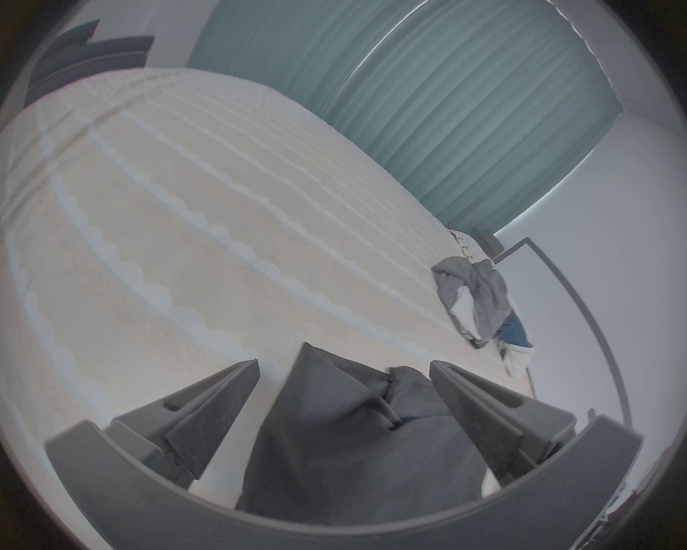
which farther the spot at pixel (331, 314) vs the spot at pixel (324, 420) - the spot at pixel (331, 314)
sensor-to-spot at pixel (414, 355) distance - 22.0 cm
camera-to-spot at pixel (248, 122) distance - 30.9 cm
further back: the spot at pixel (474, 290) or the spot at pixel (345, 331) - the spot at pixel (474, 290)
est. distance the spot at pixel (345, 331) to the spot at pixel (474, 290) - 36.8 cm
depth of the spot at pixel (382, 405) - 12.6 cm
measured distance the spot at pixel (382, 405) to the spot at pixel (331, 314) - 9.3 cm
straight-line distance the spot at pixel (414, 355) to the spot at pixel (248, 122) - 54.0 cm
